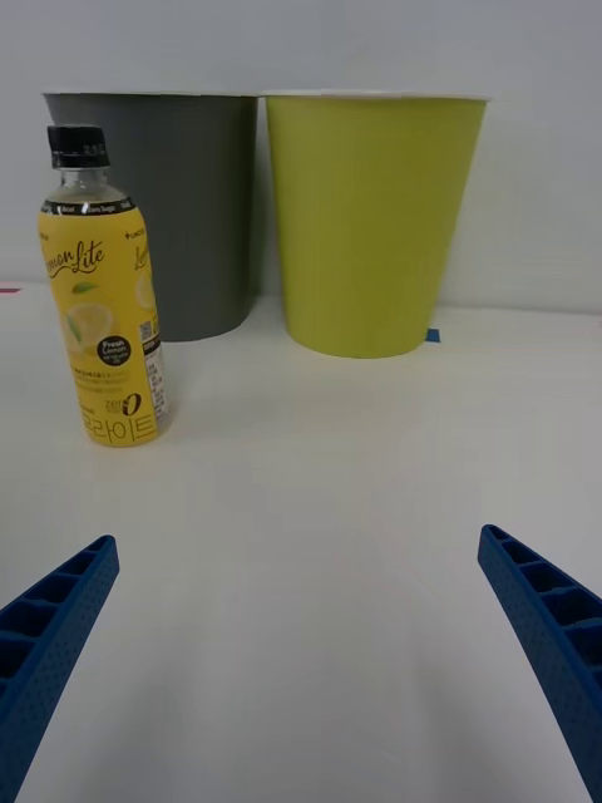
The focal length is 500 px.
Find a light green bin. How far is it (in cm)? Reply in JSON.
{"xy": [369, 226], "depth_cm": 41.9}
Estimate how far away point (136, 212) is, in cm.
29.8
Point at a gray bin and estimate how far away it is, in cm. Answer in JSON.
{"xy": [187, 213], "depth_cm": 45.0}
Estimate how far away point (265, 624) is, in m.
0.237
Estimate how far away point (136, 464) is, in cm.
34.2
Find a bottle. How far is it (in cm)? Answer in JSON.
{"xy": [107, 301], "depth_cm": 30.0}
